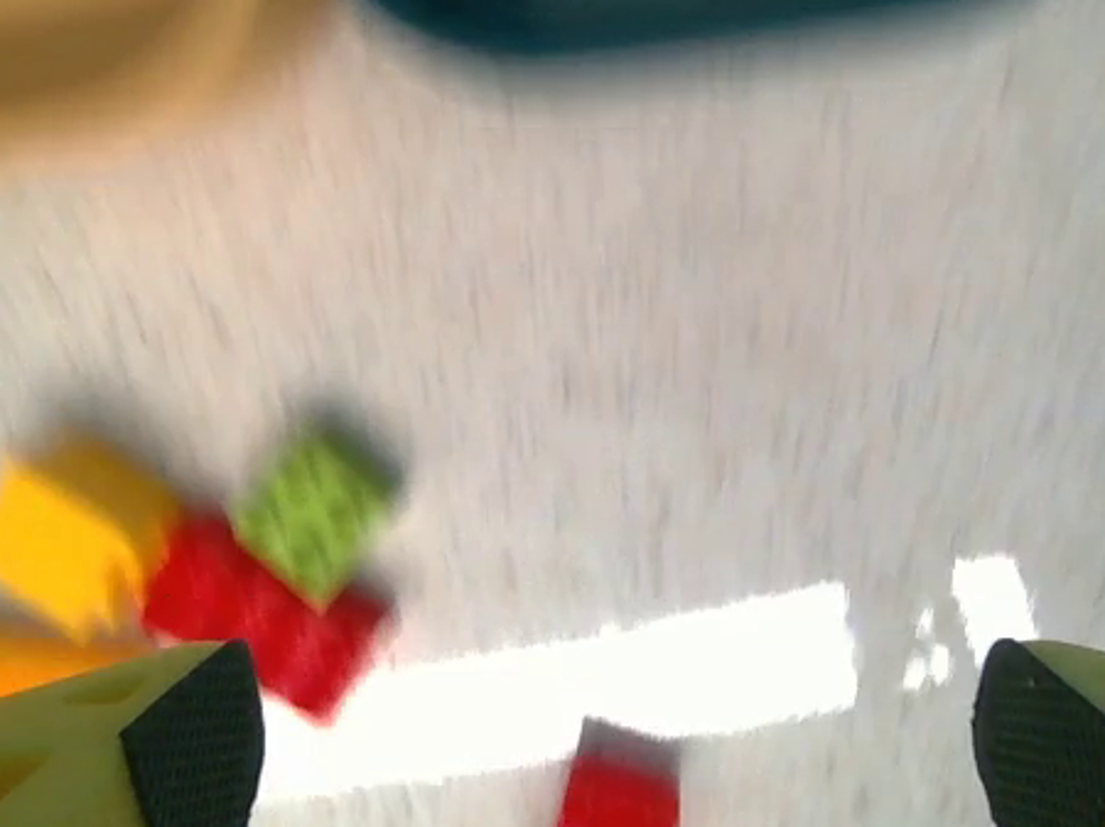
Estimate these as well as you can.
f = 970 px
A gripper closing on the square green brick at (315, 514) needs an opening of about 4 cm.
